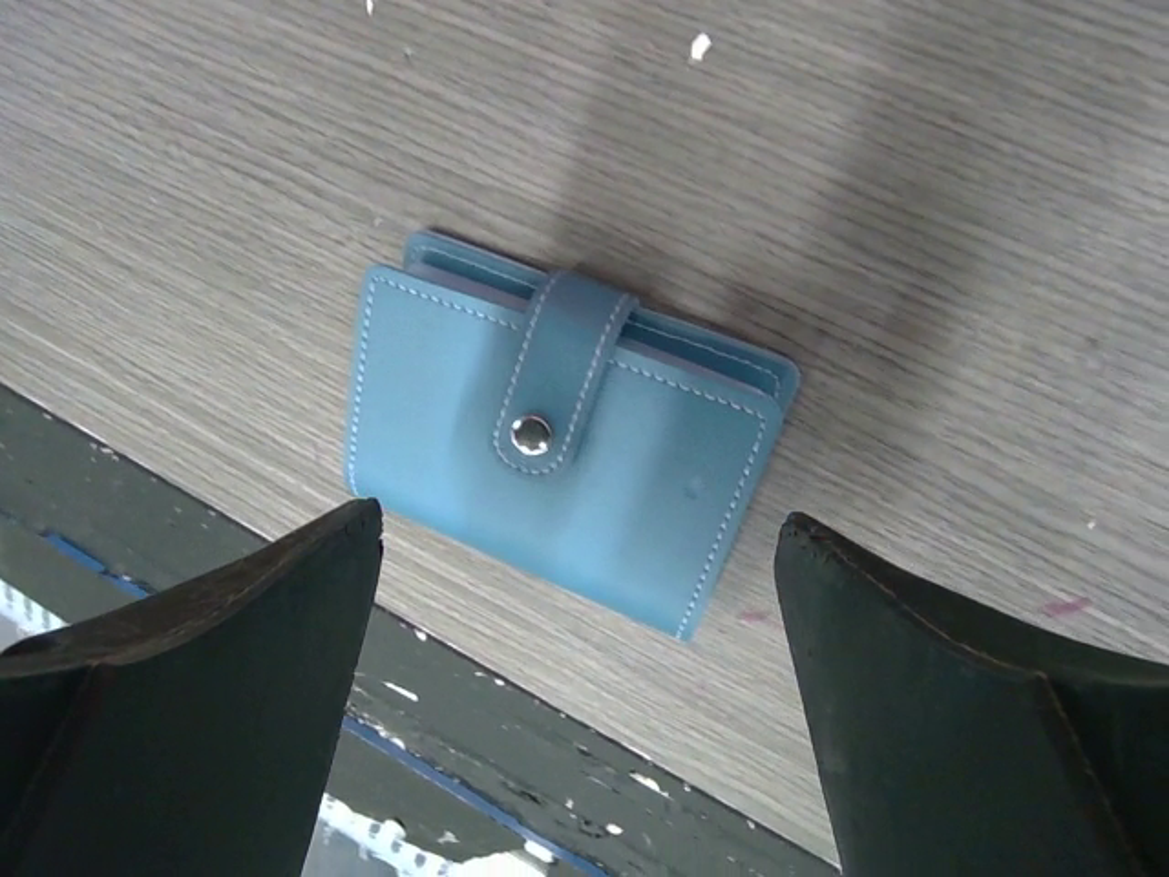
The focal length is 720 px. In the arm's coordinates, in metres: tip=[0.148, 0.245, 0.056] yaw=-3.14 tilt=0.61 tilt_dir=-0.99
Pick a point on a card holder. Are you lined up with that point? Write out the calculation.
Card holder: pixel (558, 448)
Spot straight below the gripper: (611, 479)
Error right in the picture ≈ -0.013 m
Error up in the picture ≈ 0.007 m
Picture right, in the arm's axes = (cos(yaw), sin(yaw)) = (cos(-3.14), sin(-3.14)) = (-1.000, -0.002)
Picture up, in the arm's axes = (-sin(yaw), cos(yaw)) = (0.002, -1.000)
Move = error right × picture right + error up × picture up = -0.013 × (-1.000, -0.002) + 0.007 × (0.002, -1.000) = (0.013, -0.007) m
New position = tip + move = (0.148, 0.245) + (0.013, -0.007) = (0.161, 0.238) m
Length of the move = √(0.013² + (-0.007)²) = 0.015 m
Lined up (within 0.02 m)? 0.015 < 0.02, so yes
